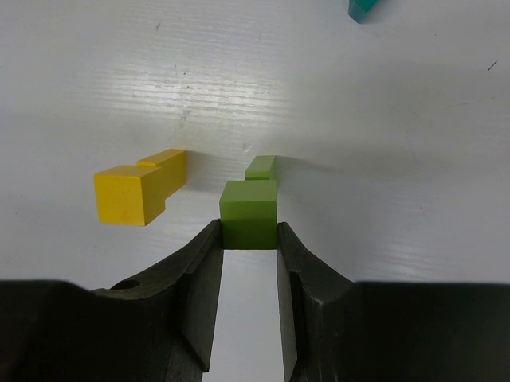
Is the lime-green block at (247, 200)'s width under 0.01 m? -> no
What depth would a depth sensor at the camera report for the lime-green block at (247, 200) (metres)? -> 0.135
